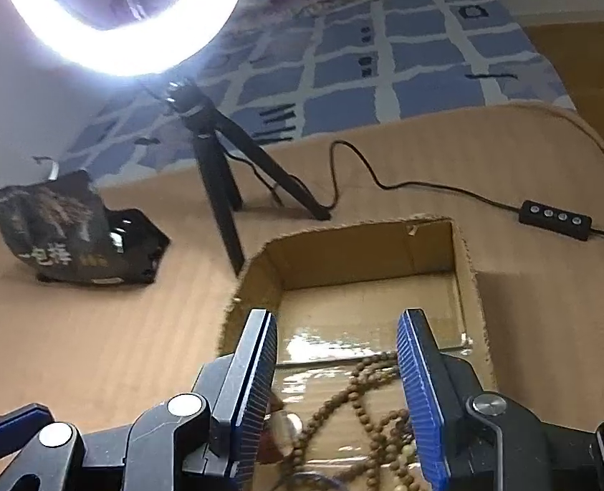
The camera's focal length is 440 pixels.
Relative to the camera, pixel [279, 9] sits at a depth of 0.999 meters.
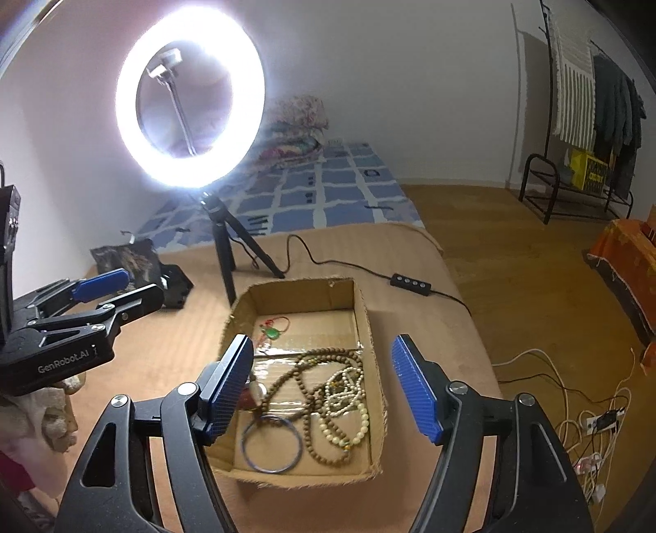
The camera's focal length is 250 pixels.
Relative to the camera, pixel [504, 241] sits at a depth of 1.005 meters.
